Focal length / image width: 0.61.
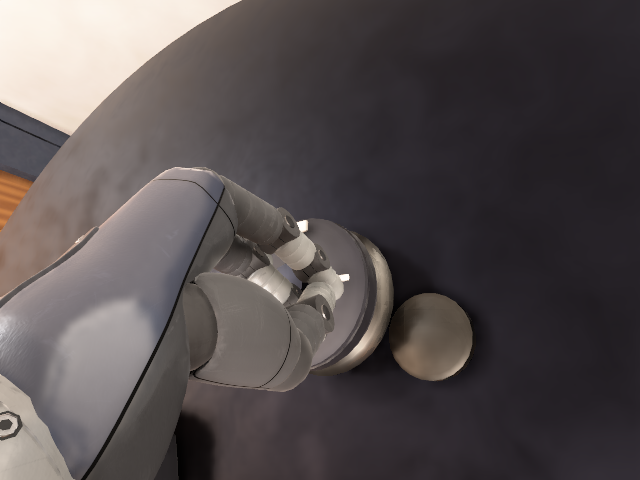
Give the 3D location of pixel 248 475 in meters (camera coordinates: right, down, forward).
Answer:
(-0.051, 0.167, 0.281)

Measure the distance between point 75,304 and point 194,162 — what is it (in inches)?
15.52

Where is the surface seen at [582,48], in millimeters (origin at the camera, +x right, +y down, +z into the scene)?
(158, -115, 239)

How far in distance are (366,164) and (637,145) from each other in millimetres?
163

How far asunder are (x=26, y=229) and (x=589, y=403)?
802 mm

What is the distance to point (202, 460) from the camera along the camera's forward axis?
0.309 meters

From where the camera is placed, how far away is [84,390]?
6.6cm

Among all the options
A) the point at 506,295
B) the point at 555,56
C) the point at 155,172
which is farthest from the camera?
the point at 155,172

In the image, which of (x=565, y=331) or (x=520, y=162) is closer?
(x=565, y=331)

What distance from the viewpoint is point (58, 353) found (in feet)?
0.219

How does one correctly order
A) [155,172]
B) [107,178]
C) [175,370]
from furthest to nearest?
[107,178]
[155,172]
[175,370]

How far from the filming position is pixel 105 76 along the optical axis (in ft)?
5.377

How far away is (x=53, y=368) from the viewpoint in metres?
0.065

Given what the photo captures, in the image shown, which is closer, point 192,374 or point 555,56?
point 192,374

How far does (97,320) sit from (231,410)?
263 mm

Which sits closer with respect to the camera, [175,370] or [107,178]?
[175,370]

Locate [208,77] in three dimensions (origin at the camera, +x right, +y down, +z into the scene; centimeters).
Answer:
(-13.5, -19.7, 48.2)

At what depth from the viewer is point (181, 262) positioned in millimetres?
98

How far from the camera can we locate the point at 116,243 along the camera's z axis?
0.306ft

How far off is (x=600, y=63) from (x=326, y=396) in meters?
0.263

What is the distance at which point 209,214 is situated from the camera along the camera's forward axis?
11.8cm

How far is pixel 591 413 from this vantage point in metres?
0.186

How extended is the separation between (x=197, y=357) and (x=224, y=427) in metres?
0.246
